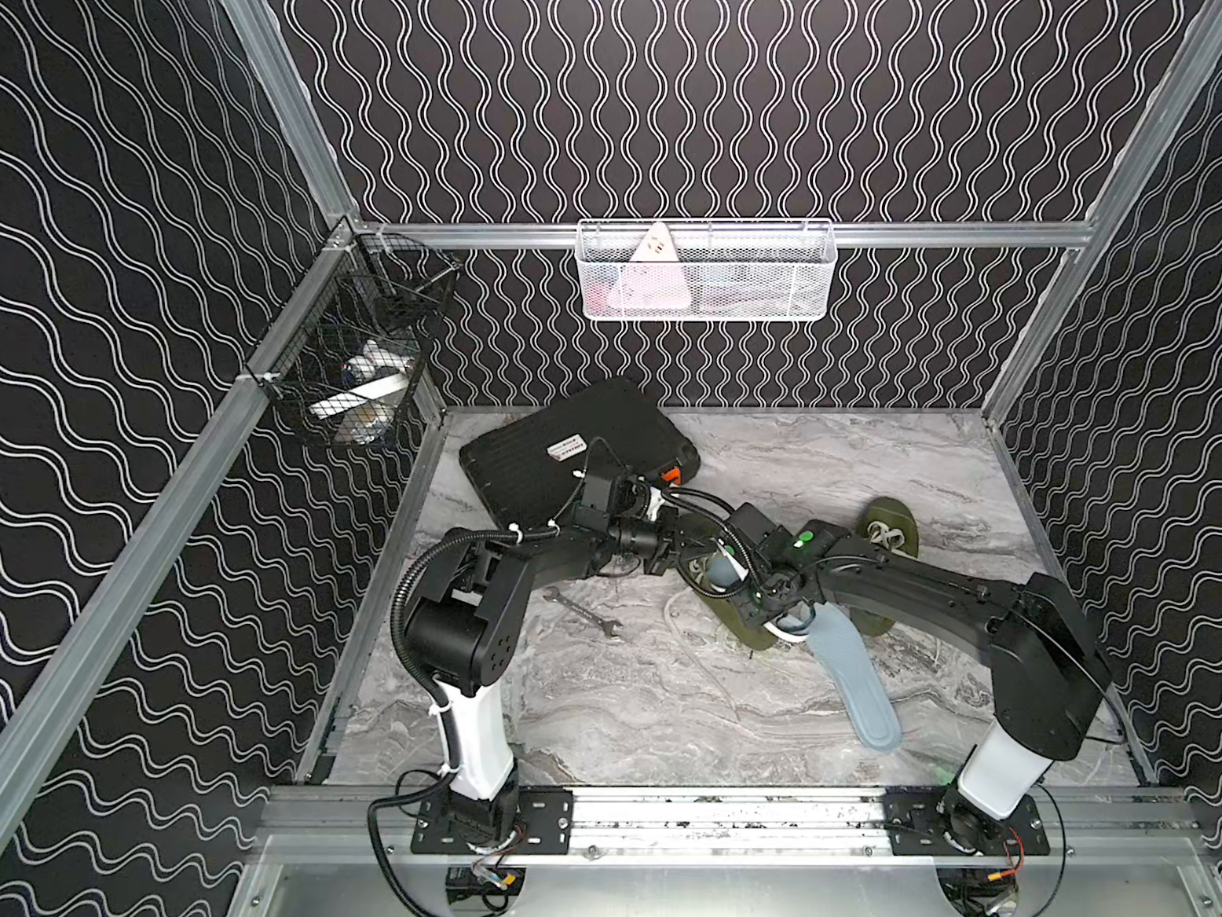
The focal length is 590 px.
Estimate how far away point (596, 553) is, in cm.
75.3
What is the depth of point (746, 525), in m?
0.695
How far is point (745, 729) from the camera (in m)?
0.839
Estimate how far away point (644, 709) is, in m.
0.856
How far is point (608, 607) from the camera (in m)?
0.955
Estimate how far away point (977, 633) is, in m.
0.494
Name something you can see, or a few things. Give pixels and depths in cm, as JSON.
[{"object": "silver combination wrench", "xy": [609, 625], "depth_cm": 92.7}]
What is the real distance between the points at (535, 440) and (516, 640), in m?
0.591
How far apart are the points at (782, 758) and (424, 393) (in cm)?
96.0
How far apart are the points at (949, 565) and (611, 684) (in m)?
0.604
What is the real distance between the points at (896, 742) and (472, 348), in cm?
100.5
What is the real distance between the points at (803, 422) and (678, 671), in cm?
58.2
